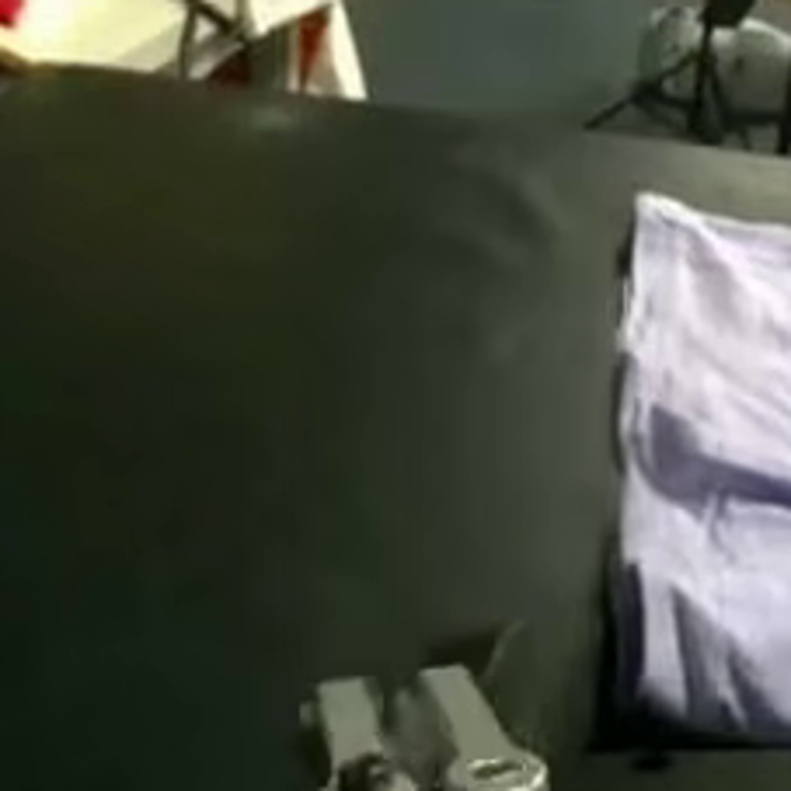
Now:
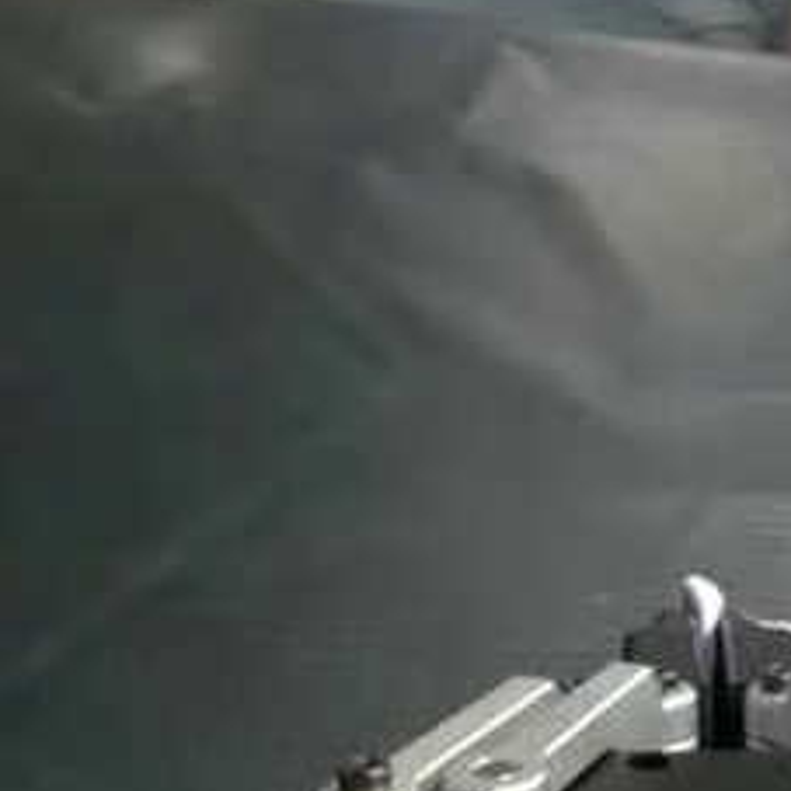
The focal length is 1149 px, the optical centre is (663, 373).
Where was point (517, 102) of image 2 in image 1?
[488, 151]
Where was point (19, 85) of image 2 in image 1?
[182, 125]
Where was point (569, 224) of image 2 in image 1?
[509, 197]
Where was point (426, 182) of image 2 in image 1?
[423, 177]
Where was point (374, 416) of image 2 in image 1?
[372, 253]
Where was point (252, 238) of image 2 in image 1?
[312, 188]
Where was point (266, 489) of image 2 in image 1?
[305, 271]
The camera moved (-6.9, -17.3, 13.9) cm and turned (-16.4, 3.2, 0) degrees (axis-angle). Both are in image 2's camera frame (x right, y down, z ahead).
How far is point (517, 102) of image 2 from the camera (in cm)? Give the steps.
Same point in image 1: (488, 151)
Lens distortion: small
With the camera's turn undone = (488, 151) rotated by (16.4, -3.2, 0) degrees = (399, -226)
Parallax in y = -226 − 102 = -328 px
Pixels from centre = -226 − 373 = -599 px
Depth = (focal length × move down − pixels from centre × move ahead) / parallax = (1149 × (-17.3) − (-599) × 13.9) / (-328) = (-19877.7 − (-8326.1)) / (-328) = -11551.6 / (-328) = 35.2 cm
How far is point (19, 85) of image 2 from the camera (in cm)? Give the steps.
Same point in image 1: (182, 125)
Lens distortion: small
With the camera's turn undone = (182, 125) rotated by (16.4, -3.2, 0) degrees = (43, -266)
Parallax in y = -266 − 85 = -351 px
Pixels from centre = -266 − 373 = -639 px
Depth = (focal length × move down − pixels from centre × move ahead) / parallax = (1149 × (-17.3) − (-639) × 13.9) / (-351) = (-19877.7 − (-8882.1)) / (-351) = -10995.6 / (-351) = 31.3 cm
